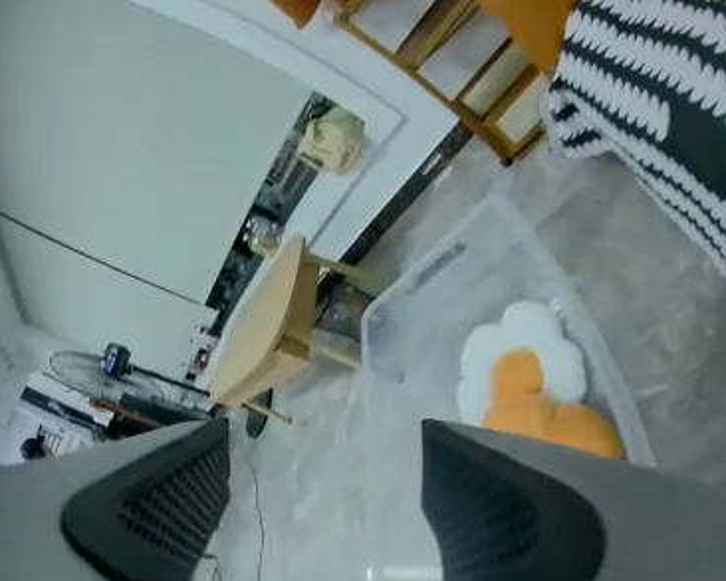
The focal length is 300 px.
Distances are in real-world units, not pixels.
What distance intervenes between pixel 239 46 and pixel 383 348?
1.130 meters

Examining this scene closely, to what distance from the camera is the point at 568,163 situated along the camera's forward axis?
727 mm

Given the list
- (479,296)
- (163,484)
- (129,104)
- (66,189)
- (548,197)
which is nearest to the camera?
(163,484)

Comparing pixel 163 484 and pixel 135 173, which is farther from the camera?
pixel 135 173

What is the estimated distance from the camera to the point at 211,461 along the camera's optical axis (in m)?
0.074

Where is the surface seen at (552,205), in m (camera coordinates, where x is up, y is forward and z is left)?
(0.224, 0.745, -0.521)

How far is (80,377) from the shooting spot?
149.0 centimetres

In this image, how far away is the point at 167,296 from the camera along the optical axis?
189.6cm

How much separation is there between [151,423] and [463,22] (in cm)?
279.1

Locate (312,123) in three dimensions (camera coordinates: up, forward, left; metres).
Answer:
(0.654, 1.056, 0.185)

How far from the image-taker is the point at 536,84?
2.277 feet

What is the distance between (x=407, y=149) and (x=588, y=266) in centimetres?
82.9

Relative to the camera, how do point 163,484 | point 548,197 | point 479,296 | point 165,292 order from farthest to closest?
point 165,292 > point 548,197 > point 479,296 > point 163,484

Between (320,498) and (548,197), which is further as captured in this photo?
(320,498)

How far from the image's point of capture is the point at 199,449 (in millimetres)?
69

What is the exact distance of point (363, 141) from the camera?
1115 millimetres

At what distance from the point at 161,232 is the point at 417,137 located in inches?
60.54

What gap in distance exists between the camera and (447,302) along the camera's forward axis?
714 mm

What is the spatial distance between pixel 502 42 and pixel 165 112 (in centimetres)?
145.2

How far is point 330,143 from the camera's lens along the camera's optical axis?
1.075 m

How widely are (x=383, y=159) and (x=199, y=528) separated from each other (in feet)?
4.231

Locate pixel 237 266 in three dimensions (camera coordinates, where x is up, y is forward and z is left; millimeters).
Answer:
(165, 1961, 880)

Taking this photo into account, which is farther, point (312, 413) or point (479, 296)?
point (312, 413)
